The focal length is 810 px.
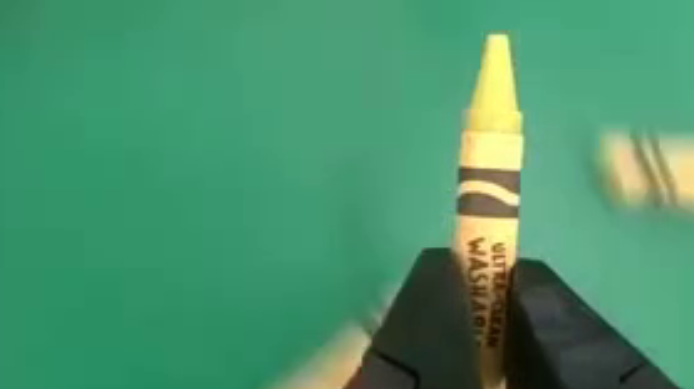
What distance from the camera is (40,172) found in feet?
0.56

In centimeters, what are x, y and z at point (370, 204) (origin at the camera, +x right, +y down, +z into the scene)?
(0.5, 0.2, 17.3)

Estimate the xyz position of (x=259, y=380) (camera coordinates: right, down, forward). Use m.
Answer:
(-0.017, 0.037, 0.164)

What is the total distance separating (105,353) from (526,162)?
96 mm

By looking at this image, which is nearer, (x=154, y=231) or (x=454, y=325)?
(x=454, y=325)

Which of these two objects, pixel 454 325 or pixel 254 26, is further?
pixel 254 26

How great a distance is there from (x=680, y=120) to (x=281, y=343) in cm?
10.3

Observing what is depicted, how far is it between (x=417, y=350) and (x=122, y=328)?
103 millimetres

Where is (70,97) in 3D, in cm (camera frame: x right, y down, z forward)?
(-5.8, -2.1, 17.4)

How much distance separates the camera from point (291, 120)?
0.577 ft

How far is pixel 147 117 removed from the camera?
0.573 feet

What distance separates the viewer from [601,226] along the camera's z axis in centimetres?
17.3

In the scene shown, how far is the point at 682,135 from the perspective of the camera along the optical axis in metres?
0.18

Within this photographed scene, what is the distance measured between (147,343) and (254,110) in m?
0.05

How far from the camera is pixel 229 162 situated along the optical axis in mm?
173

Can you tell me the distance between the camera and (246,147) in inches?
6.86

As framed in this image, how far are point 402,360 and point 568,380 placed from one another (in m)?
0.01

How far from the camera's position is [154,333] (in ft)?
0.55

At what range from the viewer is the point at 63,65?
17.6cm

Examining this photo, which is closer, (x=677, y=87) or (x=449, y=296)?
(x=449, y=296)

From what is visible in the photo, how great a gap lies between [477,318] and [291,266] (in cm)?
8.3
